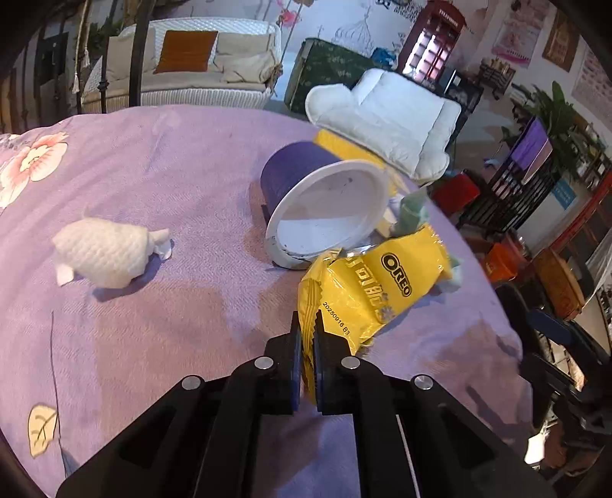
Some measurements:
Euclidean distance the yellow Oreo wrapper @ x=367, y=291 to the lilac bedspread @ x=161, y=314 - 13cm.
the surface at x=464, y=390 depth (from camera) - 14cm.
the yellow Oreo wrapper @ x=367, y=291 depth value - 14cm.
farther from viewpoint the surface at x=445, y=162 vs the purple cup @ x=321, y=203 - The surface at x=445, y=162.
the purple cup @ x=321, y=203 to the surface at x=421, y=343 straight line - 13cm.
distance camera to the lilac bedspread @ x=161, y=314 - 12cm.
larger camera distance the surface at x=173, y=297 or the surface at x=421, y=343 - The surface at x=421, y=343.
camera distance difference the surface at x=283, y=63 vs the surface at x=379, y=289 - 152cm.
